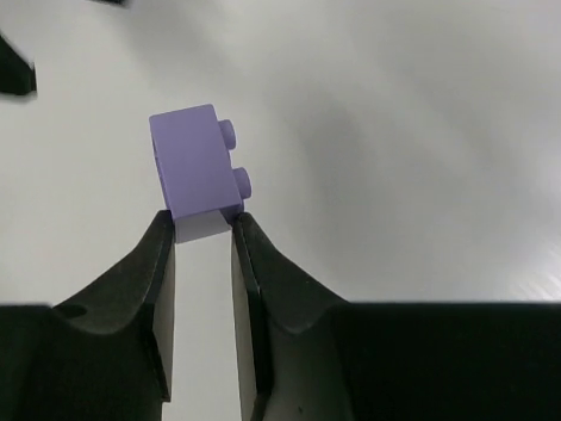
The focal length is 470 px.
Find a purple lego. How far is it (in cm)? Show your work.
Location: (193, 142)
Edges: (160, 175), (230, 161)
Size in the image = sqrt((230 - 160)^2 + (175 - 161)^2) = 71 px
Real size: about 2.0 cm
Depth = focal length * real size / size in the image = 470 * 2.0 / 71 = 13.2 cm
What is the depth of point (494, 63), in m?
0.25
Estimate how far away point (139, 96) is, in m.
0.38
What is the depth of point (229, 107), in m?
0.34
